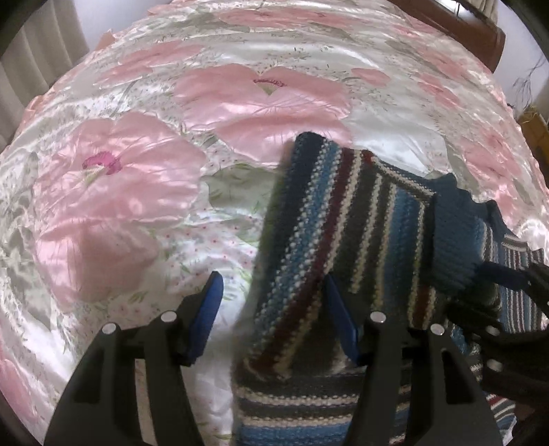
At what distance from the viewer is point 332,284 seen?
0.354 ft

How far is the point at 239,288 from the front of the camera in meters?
0.132

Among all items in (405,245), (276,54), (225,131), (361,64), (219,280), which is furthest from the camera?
(361,64)

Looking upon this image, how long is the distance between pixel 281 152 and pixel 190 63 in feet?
0.692

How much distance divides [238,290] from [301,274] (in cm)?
4.1

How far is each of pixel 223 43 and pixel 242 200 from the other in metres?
0.302

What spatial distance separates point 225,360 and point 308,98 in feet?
0.843

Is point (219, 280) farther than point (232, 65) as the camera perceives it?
No

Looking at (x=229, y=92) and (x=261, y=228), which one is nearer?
(x=261, y=228)

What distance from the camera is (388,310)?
5.22 inches

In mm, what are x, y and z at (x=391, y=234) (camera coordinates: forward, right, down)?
(160, 97, 10)

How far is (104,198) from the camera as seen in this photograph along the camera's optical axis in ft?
0.441

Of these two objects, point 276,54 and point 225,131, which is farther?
point 276,54

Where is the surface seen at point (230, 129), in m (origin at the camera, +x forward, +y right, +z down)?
(0.180, -0.040, -0.085)

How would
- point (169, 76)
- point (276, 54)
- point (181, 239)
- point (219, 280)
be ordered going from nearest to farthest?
point (219, 280)
point (181, 239)
point (169, 76)
point (276, 54)

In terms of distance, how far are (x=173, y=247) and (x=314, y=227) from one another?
0.316ft

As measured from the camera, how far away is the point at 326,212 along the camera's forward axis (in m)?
0.149

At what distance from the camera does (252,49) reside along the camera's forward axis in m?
0.250

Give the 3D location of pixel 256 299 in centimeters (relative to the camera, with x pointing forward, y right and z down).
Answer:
(13.1, -1.1, 4.9)

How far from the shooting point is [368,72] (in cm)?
27.4

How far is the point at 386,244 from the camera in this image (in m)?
0.155

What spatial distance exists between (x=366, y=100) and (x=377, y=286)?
0.235 metres

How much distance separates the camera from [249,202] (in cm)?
15.6
